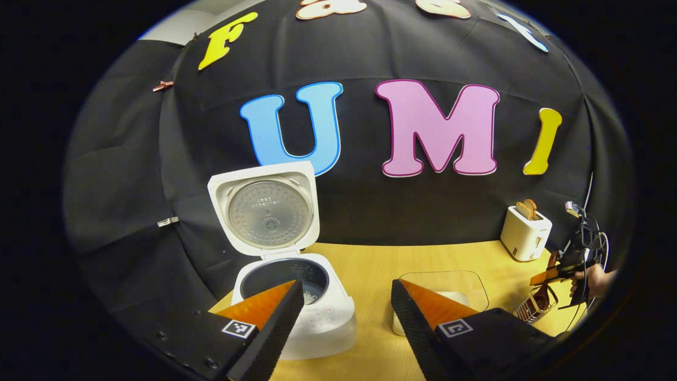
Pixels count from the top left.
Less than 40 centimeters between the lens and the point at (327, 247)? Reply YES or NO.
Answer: NO
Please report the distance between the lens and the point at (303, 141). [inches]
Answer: 21.3 inches
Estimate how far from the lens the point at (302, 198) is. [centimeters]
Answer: 43.8 centimeters
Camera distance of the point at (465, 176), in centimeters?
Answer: 48.1 centimeters
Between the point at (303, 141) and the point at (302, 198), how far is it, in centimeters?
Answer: 21.3 centimeters
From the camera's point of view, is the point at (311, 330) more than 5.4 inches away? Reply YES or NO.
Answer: YES
